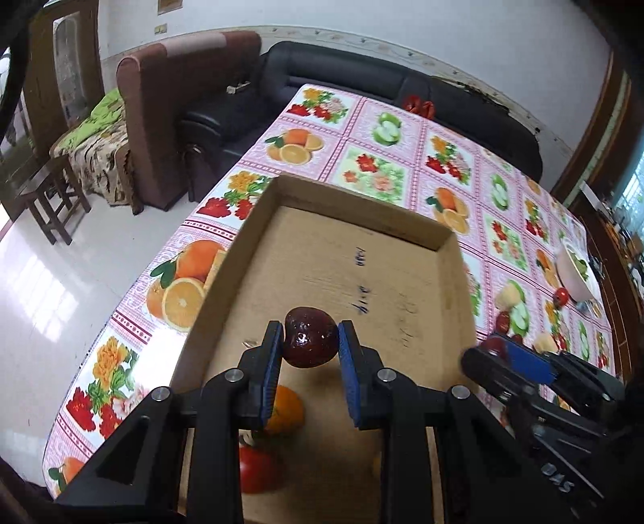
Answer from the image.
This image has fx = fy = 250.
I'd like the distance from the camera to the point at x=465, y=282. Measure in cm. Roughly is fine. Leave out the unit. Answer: 20
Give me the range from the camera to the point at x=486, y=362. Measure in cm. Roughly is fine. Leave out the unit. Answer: 10
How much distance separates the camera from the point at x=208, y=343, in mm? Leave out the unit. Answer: 159
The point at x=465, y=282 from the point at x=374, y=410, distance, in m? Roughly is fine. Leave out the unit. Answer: 0.19
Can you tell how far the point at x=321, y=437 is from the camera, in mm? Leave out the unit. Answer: 141
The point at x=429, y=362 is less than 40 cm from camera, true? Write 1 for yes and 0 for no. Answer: 1
